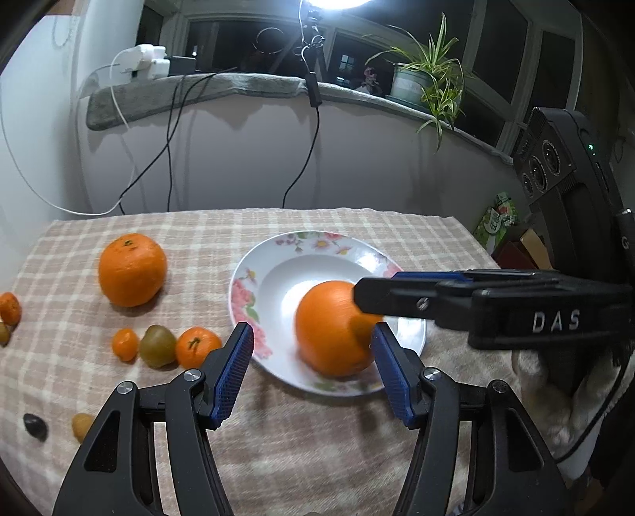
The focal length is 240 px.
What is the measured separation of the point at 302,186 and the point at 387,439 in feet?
1.60

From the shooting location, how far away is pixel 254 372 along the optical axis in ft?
0.57

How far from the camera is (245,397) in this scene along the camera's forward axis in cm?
15.8

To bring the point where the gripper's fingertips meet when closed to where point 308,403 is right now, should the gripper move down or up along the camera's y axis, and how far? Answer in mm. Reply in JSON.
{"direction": "down", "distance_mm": 70}

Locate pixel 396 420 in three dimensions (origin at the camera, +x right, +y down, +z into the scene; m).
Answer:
(0.068, 0.128, 0.161)

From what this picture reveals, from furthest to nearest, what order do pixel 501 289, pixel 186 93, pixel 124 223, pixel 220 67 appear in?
pixel 220 67
pixel 186 93
pixel 124 223
pixel 501 289

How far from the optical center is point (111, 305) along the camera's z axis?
0.18 metres

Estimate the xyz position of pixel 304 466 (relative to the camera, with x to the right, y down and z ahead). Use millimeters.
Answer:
(-6, 140, 126)

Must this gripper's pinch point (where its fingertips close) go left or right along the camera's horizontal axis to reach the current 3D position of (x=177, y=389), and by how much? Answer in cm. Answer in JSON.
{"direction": "left", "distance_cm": 4.7}

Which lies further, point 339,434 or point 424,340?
point 424,340

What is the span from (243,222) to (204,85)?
27.1cm

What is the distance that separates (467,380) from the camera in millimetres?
195

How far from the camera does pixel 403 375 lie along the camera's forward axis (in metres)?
0.07

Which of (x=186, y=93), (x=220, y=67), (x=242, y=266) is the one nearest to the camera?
(x=242, y=266)

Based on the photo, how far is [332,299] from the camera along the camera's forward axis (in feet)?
0.51

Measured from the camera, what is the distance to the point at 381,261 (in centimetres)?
26.4

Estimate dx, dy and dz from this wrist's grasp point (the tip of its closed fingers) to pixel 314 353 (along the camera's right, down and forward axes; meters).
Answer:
(0.001, 0.023, 0.022)

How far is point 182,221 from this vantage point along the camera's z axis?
11.67 inches

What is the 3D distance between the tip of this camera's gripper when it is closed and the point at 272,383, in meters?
0.08

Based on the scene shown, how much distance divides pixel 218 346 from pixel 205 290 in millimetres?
79

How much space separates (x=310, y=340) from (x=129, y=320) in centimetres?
17.3

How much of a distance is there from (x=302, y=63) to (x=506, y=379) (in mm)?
593

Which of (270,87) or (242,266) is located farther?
(270,87)

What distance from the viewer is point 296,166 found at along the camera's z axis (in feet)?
1.58

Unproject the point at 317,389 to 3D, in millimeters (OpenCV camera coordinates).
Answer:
(3, 83, 145)

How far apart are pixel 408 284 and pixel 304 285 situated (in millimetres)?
153
